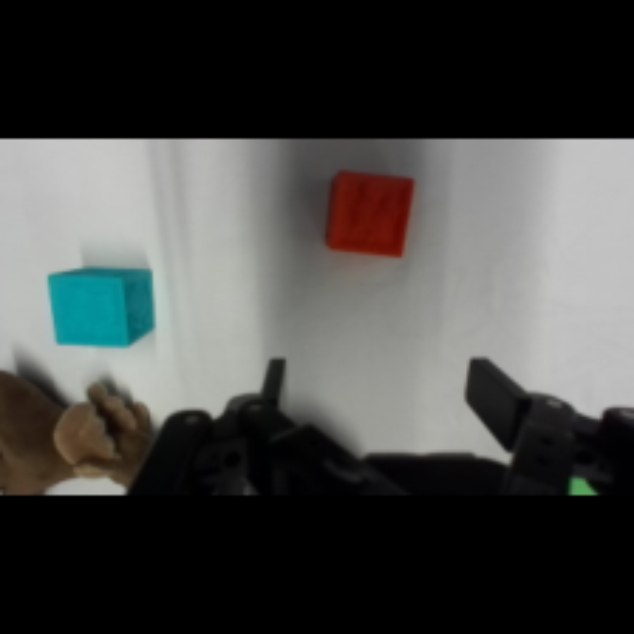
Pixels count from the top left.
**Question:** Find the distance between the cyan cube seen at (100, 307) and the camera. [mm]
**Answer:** Approximately 264 mm

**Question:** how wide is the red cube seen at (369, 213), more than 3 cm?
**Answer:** Yes

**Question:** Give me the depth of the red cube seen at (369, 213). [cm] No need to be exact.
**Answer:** Approximately 25 cm

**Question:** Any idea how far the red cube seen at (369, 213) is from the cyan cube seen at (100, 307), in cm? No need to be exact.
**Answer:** Approximately 22 cm

